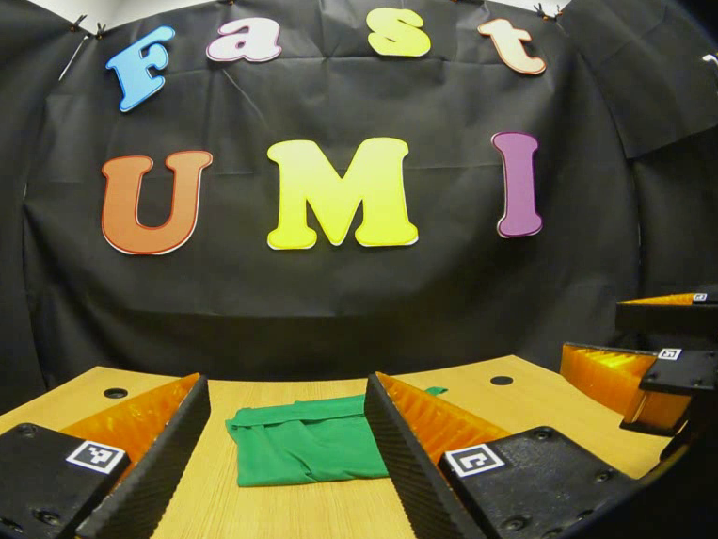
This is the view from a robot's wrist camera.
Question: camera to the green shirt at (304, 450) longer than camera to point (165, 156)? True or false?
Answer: False

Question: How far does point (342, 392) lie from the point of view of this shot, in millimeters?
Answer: About 572 mm

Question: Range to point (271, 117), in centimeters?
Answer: About 59.1 cm

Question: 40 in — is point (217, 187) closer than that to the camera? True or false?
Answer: True

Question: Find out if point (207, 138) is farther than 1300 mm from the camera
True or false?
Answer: False

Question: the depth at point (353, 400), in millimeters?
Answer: About 525 mm

